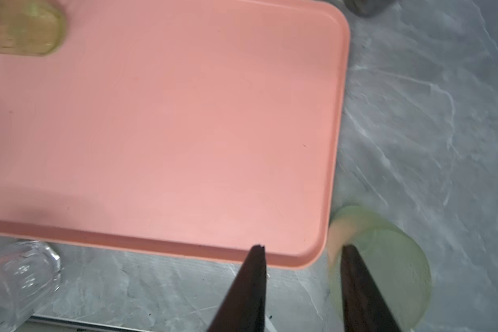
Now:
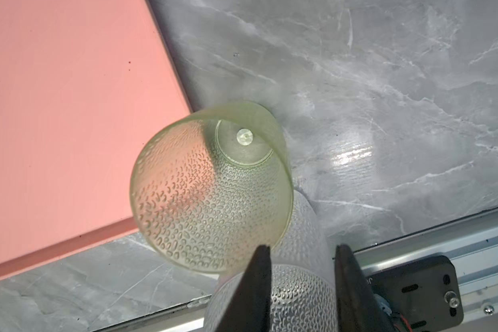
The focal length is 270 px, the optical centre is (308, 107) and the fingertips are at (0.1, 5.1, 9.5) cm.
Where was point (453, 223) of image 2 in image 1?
out of view
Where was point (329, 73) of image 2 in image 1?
[424, 216]
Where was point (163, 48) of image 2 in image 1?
[331, 149]
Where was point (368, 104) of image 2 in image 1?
[442, 251]
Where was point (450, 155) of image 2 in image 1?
[485, 320]
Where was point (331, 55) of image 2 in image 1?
[430, 205]
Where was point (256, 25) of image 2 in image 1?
[391, 162]
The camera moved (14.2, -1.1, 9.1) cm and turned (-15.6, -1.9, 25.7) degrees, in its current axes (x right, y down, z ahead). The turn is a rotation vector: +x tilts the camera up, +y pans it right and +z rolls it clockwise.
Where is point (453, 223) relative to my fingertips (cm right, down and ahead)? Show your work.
Match in image 1: out of view, so can't triangulate
Depth by eye ≈ 25.3 cm
Right of the camera ≈ 13.6 cm
Down from the camera ≈ 10.2 cm
From the fingertips = (right, down, depth) - fingertips = (13.6, 10.2, 25.3) - (0.1, 5.1, 9.5) = (13.5, 5.1, 15.8) cm
Would the fingertips close on that exact spot? no
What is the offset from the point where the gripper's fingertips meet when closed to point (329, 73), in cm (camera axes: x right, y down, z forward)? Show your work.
Match in image 1: (424, 216)
Lens distortion: small
With the camera's turn undone = (424, 216) rotated by (15.6, 1.9, -25.7) degrees = (448, 81)
Shift in x = 448 - 329 = 119 px
Pixels from centre = 448 - 308 = 140 px
Depth = (focal length × move right - pixels from centre × move ahead) / shift = (270 × 14.2 - 140 × 9.1) / 119 = (3834 - 1274) / 119 = 2560 / 119 = 21.5 cm
Right of the camera ≈ 1.7 cm
Down from the camera ≈ -2.5 cm
From the fingertips = (right, down, depth) - fingertips = (1.7, -2.5, 21.5) - (0.1, 5.1, 9.5) = (1.6, -7.6, 12.0) cm
Would the fingertips close on that exact spot? no
